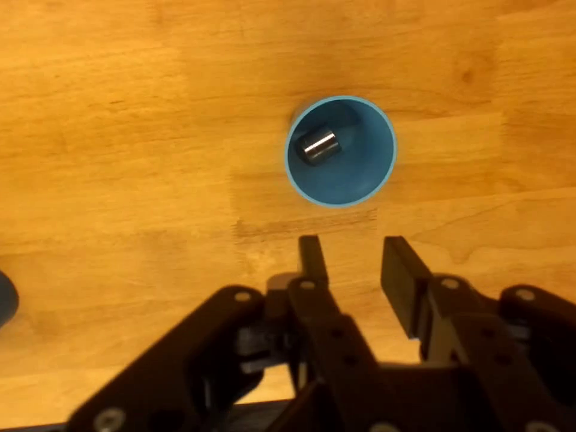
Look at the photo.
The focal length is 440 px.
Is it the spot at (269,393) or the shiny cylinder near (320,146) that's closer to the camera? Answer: The shiny cylinder near (320,146).
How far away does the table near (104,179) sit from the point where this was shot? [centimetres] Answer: ~38.2 centimetres.
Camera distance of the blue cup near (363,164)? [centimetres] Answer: ~34.7 centimetres.
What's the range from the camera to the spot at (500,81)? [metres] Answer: ~0.374 metres.
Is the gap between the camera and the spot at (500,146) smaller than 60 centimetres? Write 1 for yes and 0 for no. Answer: 1
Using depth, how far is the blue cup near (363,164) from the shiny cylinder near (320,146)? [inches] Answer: ~1.6 inches.
